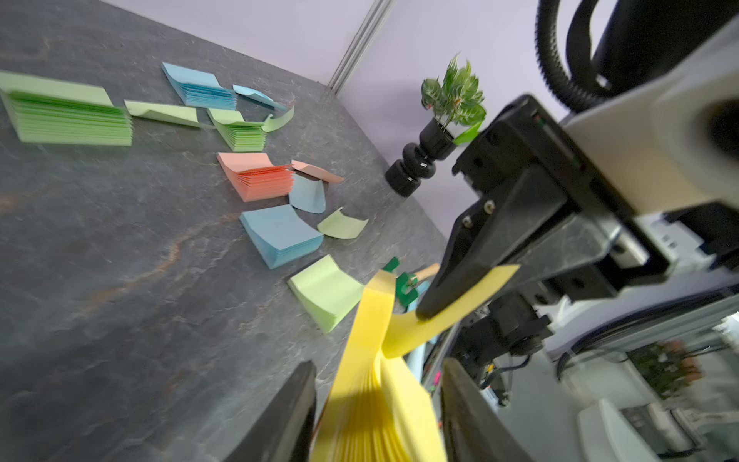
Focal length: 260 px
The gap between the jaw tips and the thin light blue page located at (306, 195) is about 37.1 centimetres.
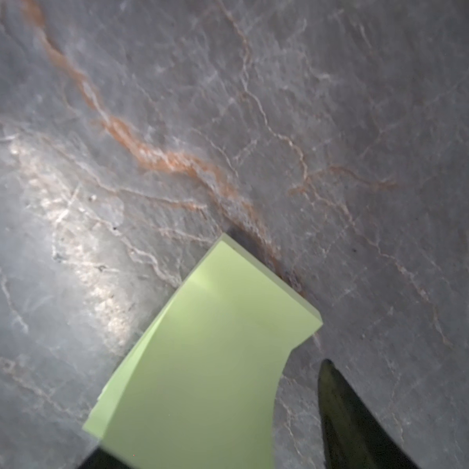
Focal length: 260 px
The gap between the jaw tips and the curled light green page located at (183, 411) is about 2.4 centimetres.
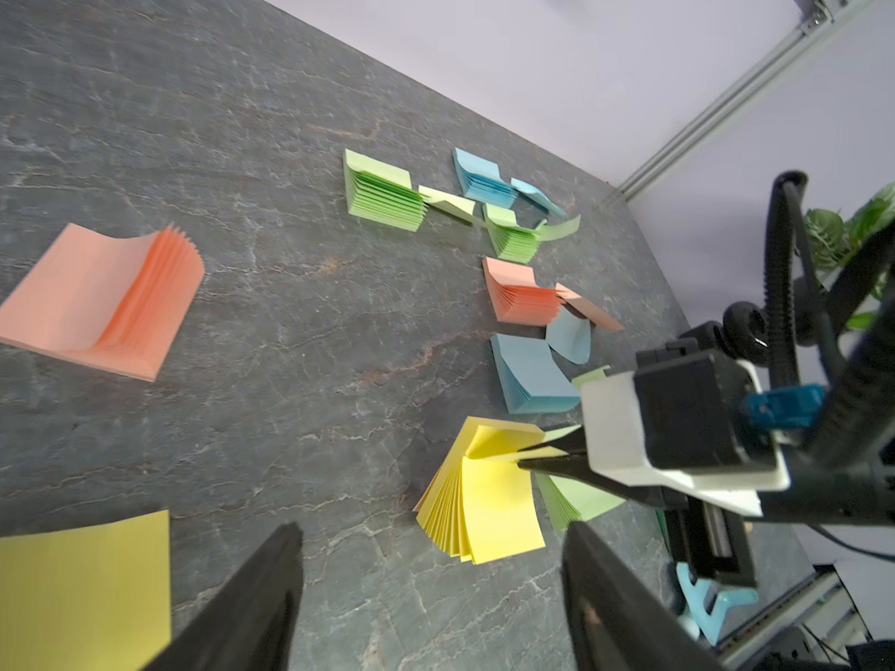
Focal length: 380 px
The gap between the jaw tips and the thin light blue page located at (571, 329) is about 42.5 centimetres.
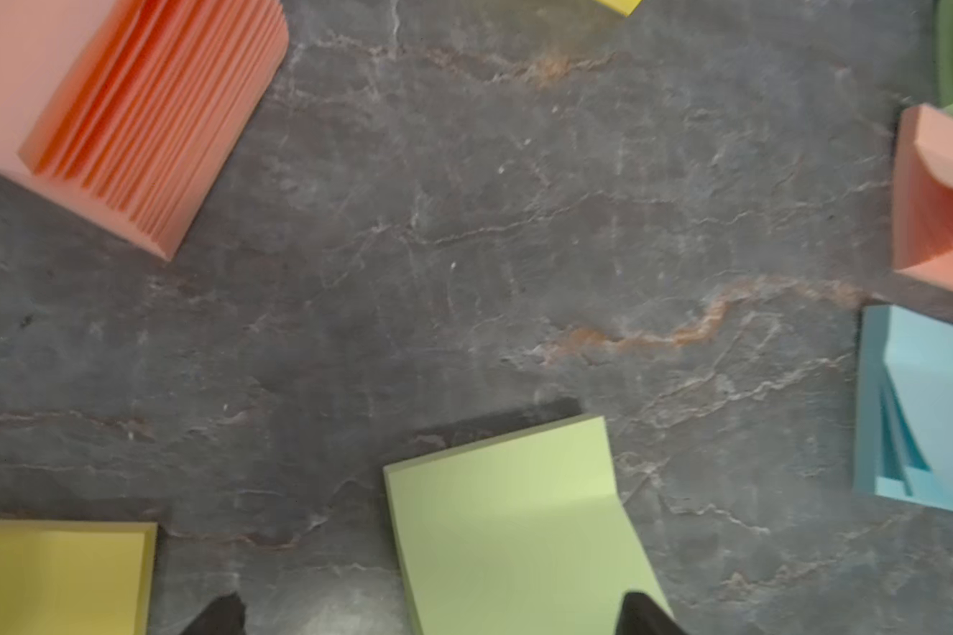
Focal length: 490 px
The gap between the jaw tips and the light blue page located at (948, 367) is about 26.1 centimetres.
